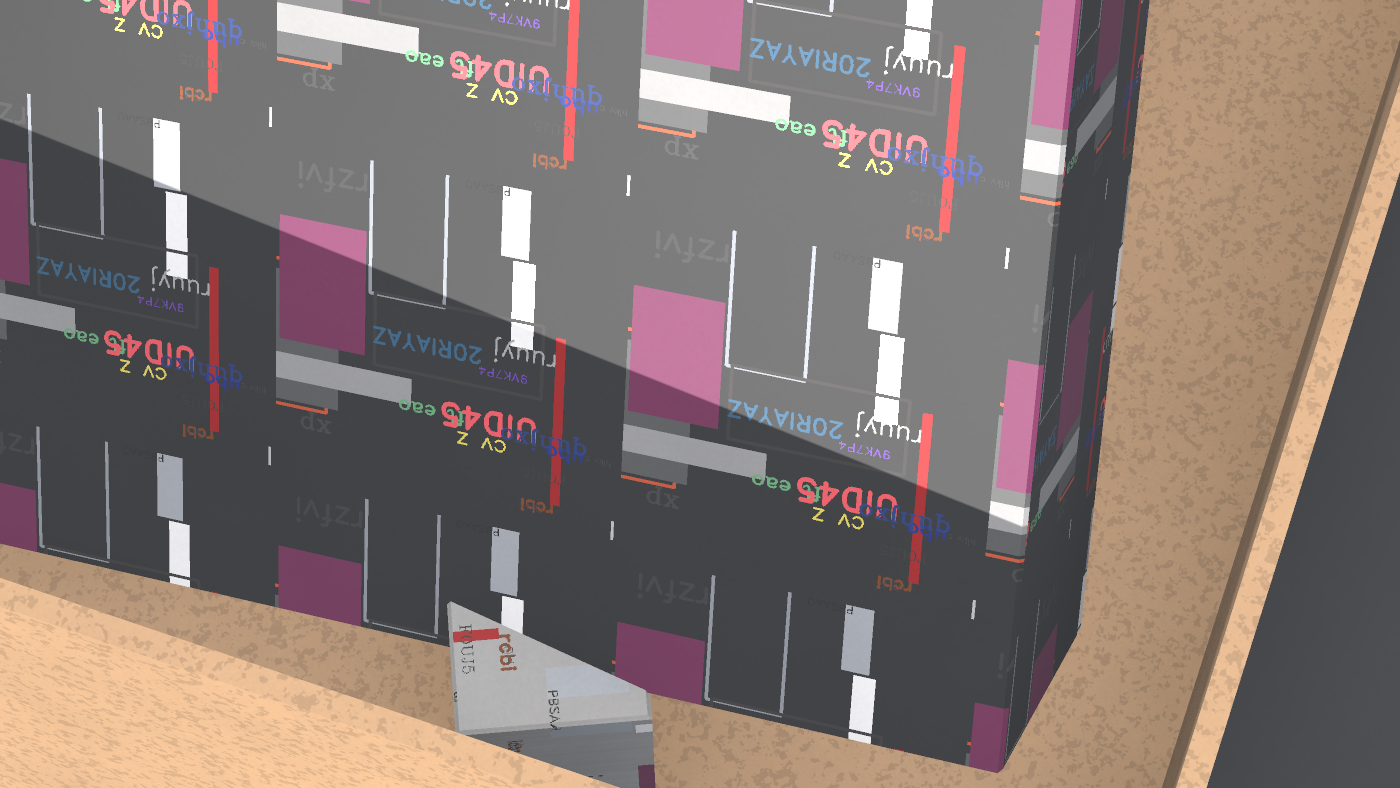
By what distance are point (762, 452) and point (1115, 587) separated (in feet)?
0.505

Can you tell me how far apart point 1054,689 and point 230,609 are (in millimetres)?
181

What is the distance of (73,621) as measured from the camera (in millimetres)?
680

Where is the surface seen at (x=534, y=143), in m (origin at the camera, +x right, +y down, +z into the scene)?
(-0.030, -0.046, 0.720)

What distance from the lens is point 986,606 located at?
728mm

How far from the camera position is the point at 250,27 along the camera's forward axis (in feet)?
2.397

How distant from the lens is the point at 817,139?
27.56 inches

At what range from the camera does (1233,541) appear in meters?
0.863

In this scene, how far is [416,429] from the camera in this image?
0.755 metres

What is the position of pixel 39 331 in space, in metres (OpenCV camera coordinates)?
(-0.131, -0.012, 0.776)

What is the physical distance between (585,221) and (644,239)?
0.012 metres

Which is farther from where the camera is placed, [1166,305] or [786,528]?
[1166,305]

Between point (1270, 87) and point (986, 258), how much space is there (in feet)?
0.744

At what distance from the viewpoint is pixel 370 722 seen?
2.208 feet

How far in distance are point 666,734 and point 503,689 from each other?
0.299 feet

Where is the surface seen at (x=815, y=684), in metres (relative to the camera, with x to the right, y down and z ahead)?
(0.022, 0.056, 0.748)

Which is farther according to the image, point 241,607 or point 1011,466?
point 241,607

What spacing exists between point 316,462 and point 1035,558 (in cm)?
14.3

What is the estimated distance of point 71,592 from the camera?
0.859 metres

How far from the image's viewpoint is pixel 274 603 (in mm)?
784
